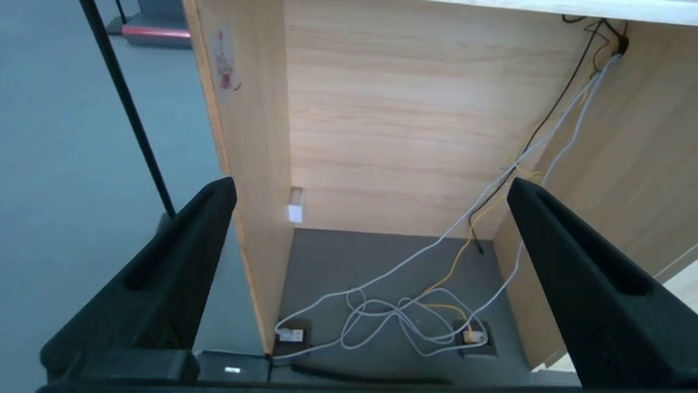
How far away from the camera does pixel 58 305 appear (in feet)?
3.489

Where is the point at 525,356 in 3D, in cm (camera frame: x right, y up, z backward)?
(50.7, -42.3, -108.2)

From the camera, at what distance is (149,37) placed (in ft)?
6.161

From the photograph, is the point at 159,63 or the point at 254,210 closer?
the point at 254,210

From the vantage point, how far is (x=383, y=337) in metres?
1.074

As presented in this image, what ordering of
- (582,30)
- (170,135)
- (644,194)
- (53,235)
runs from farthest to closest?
(170,135)
(53,235)
(582,30)
(644,194)

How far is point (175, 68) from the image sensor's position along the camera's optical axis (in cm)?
180.0

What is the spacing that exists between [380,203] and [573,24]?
672mm

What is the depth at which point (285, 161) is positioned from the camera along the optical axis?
952mm

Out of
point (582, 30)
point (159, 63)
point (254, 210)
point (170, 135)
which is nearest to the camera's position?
point (254, 210)

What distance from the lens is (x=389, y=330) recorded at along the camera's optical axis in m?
1.090

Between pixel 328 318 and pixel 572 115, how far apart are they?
85.1 centimetres

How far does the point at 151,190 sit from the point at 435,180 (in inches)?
39.68

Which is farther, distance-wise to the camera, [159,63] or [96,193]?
[159,63]

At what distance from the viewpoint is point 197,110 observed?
5.348 ft

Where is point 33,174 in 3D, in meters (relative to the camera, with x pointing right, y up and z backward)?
(-1.148, 0.133, -1.345)

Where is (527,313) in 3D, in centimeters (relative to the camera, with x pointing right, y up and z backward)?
(51.8, -30.3, -108.9)

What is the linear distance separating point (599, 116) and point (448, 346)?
0.711 m

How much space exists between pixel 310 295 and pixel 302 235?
22.0cm

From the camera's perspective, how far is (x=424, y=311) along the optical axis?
1132mm

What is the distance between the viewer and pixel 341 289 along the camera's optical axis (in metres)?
1.152

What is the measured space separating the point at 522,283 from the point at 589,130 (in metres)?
0.478

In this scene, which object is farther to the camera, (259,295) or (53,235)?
(53,235)
